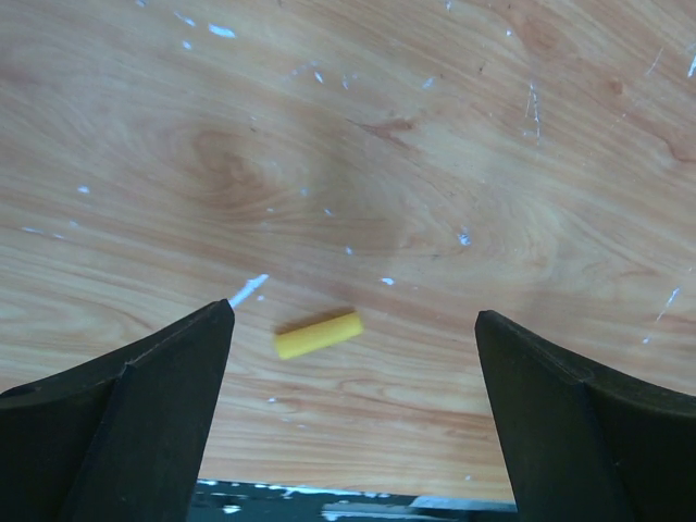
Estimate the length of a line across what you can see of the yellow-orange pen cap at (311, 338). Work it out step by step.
Real span ≈ 4.2 cm
Endpoints: (276, 349), (361, 323)
Span in the image = √((361 − 276)² + (349 − 323)²) = 89 px
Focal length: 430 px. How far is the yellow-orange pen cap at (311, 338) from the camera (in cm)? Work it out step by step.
Depth = focal length × real span / span in the image = 430 × 4.2 / 89 = 20.3 cm
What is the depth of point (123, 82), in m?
0.150
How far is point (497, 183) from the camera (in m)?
0.202
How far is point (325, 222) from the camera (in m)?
0.189
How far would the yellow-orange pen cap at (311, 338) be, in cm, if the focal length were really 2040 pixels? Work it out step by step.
Depth = focal length × real span / span in the image = 2040 × 4.2 / 89 = 96.3 cm
